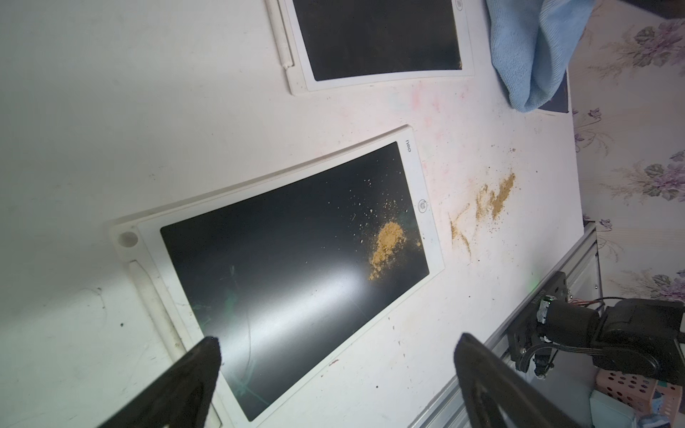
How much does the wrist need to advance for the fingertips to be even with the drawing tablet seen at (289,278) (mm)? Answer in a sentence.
The fingertips would draw level with the drawing tablet seen at (289,278) after a forward move of 83 mm.

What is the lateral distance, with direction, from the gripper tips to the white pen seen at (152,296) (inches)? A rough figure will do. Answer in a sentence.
Lining my fingers up with the white pen seen at (152,296) takes a sideways move of 4 in to the left.

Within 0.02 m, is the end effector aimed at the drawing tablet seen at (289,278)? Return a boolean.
false

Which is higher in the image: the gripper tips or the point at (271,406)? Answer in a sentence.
In the image, the gripper tips appear higher than the point at (271,406).

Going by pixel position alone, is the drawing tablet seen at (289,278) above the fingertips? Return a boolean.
True.

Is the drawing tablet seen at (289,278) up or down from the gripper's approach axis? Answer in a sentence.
To aim directly at the drawing tablet seen at (289,278), the end effector must shift, in its own frame, down.

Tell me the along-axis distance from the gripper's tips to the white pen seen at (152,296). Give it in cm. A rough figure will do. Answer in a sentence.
Projected onto the approach axis, the distance from the fingertips to the white pen seen at (152,296) comes to 5 cm.

